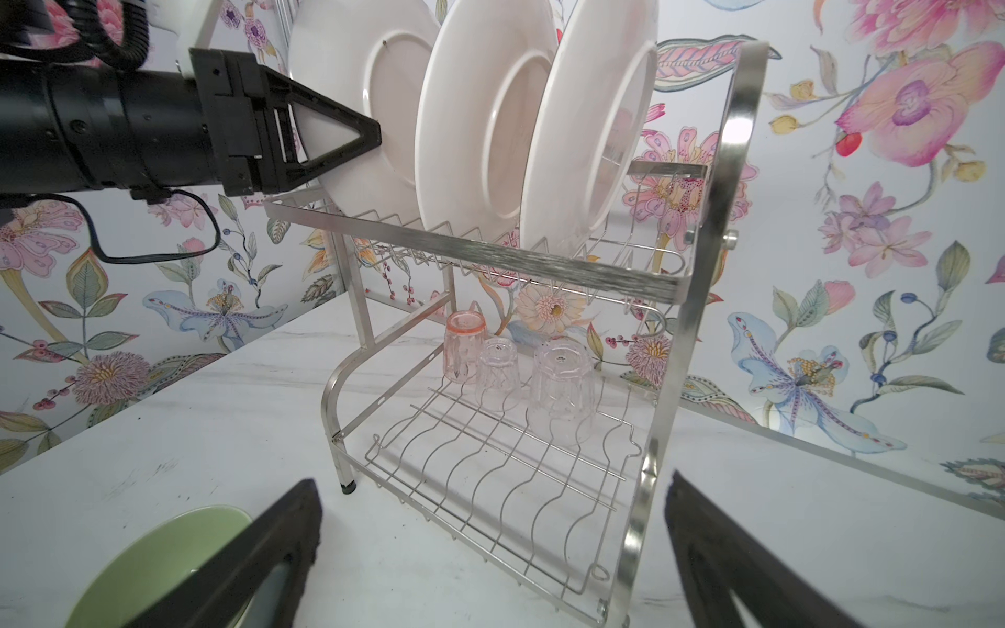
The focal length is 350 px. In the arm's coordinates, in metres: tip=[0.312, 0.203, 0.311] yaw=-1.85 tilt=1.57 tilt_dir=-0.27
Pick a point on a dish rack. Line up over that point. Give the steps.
Dish rack: pixel (546, 506)
Spot straight below the gripper: below the picture
Gap right in the picture: about 0.061 m
Gap up in the picture: about 0.195 m
Picture right, in the arm's axes = (cos(yaw), sin(yaw)) = (cos(-1.85), sin(-1.85)) = (-0.276, -0.961)
Picture up, in the arm's axes = (-sin(yaw), cos(yaw)) = (0.961, -0.276)
Move = gap right * picture right + gap up * picture up = 0.061 * (-0.276, -0.961) + 0.195 * (0.961, -0.276) = (0.171, -0.112) m
Goal = tip + move = (0.312, 0.203) + (0.171, -0.112) = (0.483, 0.091) m
Distance to move = sqrt(0.171^2 + (-0.112)^2) = 0.204 m
Lined up to begin with (within 0.02 m)? 0.204 >= 0.02, so no
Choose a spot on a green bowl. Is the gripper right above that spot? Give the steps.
Green bowl: pixel (172, 550)
Spot straight below the gripper: below the picture
Gap right in the picture: about -0.275 m
Gap up in the picture: about 0.117 m
Picture right, in the arm's axes = (cos(yaw), sin(yaw)) = (cos(-1.85), sin(-1.85)) = (-0.276, -0.961)
Picture up, in the arm's axes = (-sin(yaw), cos(yaw)) = (0.961, -0.276)
Move = gap right * picture right + gap up * picture up = -0.275 * (-0.276, -0.961) + 0.117 * (0.961, -0.276) = (0.188, 0.232) m
Goal = tip + move = (0.312, 0.203) + (0.188, 0.232) = (0.500, 0.435) m
Distance to move = sqrt(0.188^2 + 0.232^2) = 0.299 m
Lined up (within 0.02 m)? 0.299 >= 0.02, so no
